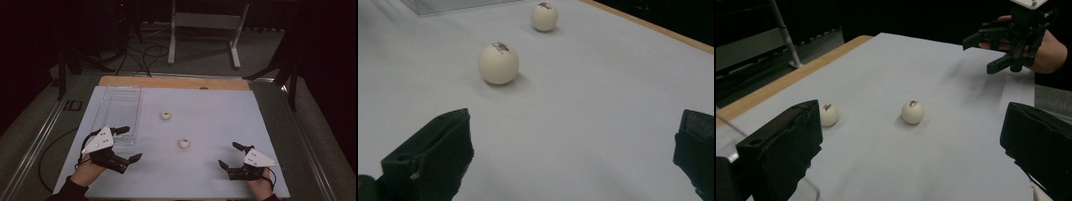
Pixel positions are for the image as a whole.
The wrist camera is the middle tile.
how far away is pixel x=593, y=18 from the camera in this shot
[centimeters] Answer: approx. 43.0 cm
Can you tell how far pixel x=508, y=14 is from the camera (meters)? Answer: approx. 0.405 m
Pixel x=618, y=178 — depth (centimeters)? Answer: approx. 16.9 cm
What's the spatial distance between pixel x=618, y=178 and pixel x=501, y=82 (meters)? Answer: approx. 0.137 m
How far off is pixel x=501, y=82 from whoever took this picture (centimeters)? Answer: approx. 24.0 cm
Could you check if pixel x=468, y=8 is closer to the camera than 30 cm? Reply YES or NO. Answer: NO
